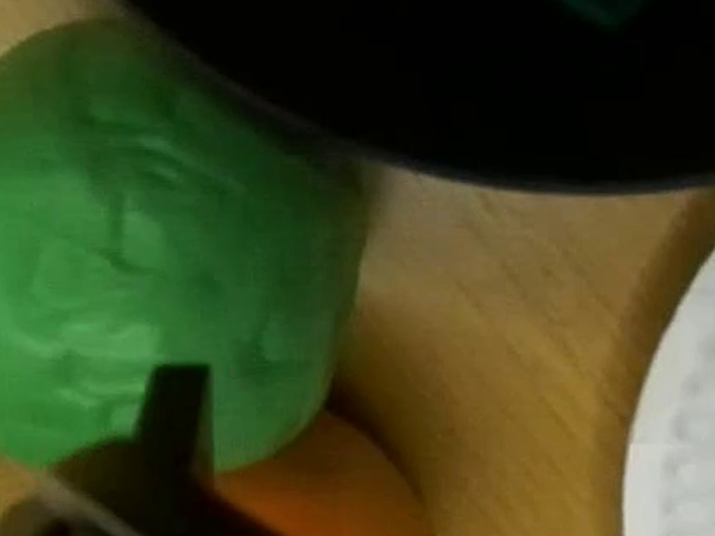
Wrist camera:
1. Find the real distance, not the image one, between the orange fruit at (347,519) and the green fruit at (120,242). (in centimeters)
8.9
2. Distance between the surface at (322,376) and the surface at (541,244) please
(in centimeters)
6.1
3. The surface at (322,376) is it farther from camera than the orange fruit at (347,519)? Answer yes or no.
No
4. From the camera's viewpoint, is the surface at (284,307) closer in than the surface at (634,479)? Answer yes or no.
Yes
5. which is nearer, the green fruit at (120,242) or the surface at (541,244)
green fruit at (120,242)
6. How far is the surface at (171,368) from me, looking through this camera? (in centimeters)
14.9
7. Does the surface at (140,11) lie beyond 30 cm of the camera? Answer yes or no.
No
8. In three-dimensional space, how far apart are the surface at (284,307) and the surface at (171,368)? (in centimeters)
4.9
